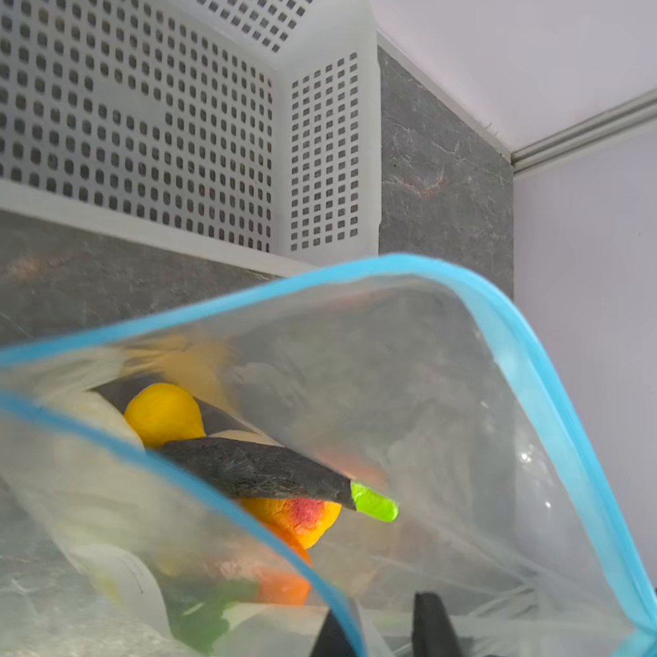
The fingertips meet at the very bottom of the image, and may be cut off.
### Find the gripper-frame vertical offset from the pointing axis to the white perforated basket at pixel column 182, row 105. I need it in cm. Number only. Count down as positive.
-10.8

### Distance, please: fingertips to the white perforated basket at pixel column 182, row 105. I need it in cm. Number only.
41.8

